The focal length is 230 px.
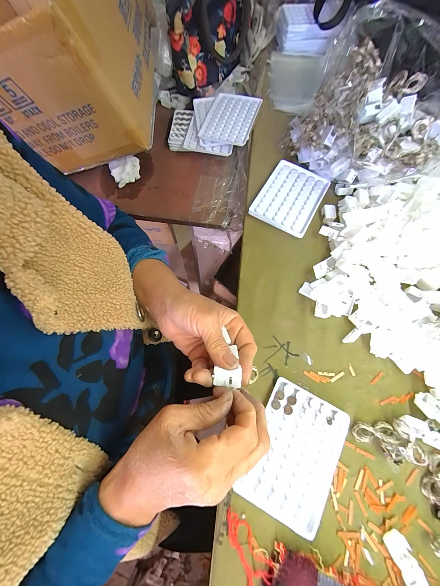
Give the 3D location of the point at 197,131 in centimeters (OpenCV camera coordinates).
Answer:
(-4.4, -31.5, 44.4)

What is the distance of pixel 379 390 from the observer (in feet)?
0.941

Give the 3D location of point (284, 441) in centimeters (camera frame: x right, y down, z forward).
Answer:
(7.5, 17.4, 26.5)

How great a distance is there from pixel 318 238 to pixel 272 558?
0.389 meters

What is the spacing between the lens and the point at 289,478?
0.832ft

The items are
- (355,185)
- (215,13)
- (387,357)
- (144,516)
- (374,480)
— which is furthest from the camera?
(215,13)

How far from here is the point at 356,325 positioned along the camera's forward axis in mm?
306

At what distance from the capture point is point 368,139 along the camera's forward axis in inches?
12.00

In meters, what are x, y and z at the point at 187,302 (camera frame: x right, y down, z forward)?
(-0.034, 0.010, 0.241)

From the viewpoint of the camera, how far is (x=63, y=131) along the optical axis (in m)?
0.337

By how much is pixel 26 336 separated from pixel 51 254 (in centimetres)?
7.8

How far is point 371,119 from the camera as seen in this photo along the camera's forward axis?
31.7 cm

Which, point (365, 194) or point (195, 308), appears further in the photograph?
point (365, 194)

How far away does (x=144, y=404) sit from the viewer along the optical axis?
34.5 cm

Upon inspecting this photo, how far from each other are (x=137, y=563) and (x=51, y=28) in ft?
4.400

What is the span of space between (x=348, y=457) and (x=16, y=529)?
1.012 ft

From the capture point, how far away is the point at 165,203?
0.431m

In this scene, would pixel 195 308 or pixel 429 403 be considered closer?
pixel 195 308

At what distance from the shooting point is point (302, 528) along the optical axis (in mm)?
236

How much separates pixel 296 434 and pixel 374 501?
0.335 feet

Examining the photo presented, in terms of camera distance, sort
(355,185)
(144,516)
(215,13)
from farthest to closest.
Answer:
(215,13) > (355,185) > (144,516)

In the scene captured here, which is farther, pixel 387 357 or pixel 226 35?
pixel 226 35

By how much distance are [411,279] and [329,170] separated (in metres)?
0.201
